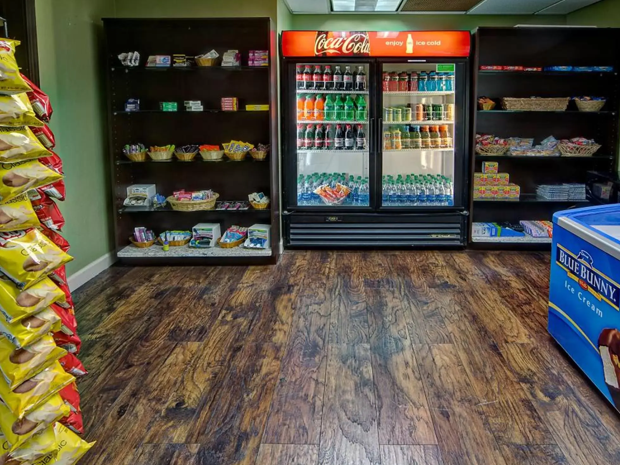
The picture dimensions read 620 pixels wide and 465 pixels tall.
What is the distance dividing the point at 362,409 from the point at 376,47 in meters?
3.81

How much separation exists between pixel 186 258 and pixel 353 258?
1.50 m

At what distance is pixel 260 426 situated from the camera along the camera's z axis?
2793 mm

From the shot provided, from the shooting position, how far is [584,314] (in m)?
3.06

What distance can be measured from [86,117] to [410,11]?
3.34 meters

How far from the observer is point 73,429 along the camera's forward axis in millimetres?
2280

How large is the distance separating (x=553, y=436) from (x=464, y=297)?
2019 mm

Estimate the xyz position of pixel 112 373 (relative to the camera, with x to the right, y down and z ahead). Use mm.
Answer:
(-1026, 736, 3391)

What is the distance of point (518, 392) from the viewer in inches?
120

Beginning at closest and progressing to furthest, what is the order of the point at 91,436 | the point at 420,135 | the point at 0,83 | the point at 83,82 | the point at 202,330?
the point at 0,83
the point at 91,436
the point at 202,330
the point at 83,82
the point at 420,135

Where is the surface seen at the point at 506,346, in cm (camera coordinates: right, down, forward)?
(114, 66, 366)

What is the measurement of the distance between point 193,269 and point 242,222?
2.56ft

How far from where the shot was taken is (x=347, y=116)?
19.9 ft

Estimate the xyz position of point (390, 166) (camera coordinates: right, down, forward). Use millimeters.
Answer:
(808, -661, 6447)

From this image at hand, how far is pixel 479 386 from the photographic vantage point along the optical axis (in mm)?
3135

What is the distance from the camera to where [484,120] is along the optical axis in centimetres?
635

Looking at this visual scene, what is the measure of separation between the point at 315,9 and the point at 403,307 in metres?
3.48

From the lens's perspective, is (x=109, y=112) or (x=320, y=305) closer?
(x=320, y=305)

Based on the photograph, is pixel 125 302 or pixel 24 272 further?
pixel 125 302

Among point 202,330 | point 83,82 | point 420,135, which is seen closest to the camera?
point 202,330

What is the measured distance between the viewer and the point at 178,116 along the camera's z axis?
598 centimetres

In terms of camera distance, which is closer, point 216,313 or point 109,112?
point 216,313

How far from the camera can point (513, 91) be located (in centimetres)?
629
